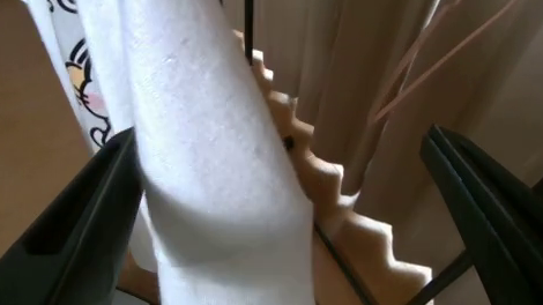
- How far does the camera sit from the spot at pixel (416, 65)?
- 90 cm.
- Now determine: the spot at pixel (395, 173) or the spot at pixel (65, 136), which is farther from the camera?
- The spot at pixel (65, 136).
- At what distance from the camera does the spot at pixel (315, 111) appear?
- 148 cm.
- Checking: how far is the spot at pixel (315, 111) from the spot at pixel (65, 136)?
- 103 cm.
- How far do you reckon the spot at pixel (433, 31) is from the spot at pixel (365, 252)?
- 79 cm.
